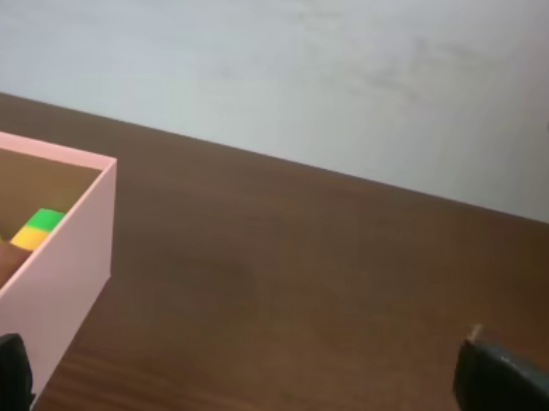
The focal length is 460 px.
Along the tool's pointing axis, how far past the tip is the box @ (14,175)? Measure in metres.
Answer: 0.225
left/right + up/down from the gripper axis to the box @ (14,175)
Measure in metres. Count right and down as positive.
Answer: (-0.168, 0.051)
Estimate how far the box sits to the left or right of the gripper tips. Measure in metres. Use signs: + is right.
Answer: -0.168
